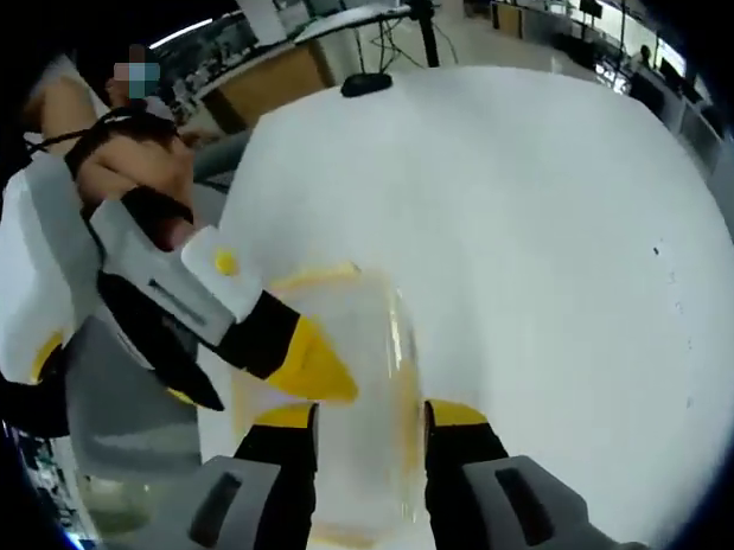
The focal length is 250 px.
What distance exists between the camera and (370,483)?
15.7cm

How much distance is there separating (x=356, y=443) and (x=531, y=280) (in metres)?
0.208

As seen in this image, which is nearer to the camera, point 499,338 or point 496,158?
point 499,338

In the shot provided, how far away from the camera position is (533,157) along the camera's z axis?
24.3 cm

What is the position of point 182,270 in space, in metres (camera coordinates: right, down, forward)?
(-0.057, -0.002, 0.063)

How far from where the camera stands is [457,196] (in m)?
0.244

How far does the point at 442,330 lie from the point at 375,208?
0.144 meters

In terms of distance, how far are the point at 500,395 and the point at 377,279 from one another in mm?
148

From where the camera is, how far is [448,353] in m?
0.187

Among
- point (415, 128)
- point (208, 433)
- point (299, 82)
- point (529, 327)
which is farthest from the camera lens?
point (299, 82)

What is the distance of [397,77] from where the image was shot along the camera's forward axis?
39.8cm

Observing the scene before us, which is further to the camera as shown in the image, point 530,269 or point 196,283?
point 530,269

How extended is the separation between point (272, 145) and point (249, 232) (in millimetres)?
196

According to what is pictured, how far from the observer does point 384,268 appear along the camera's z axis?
9.10 inches

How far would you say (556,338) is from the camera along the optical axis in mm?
165

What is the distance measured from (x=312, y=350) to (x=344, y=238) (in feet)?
0.601

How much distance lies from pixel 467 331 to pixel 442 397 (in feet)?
0.189

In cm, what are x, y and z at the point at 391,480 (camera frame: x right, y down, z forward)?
(2.0, 16.8, 15.4)

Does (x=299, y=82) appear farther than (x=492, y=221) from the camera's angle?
Yes

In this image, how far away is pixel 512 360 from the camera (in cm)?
17.0

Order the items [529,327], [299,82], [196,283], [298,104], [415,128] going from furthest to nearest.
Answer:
1. [299,82]
2. [298,104]
3. [415,128]
4. [529,327]
5. [196,283]

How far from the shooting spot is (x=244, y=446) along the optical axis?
5.9cm

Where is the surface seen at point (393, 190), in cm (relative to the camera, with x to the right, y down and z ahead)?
(2.9, -9.4, 26.6)
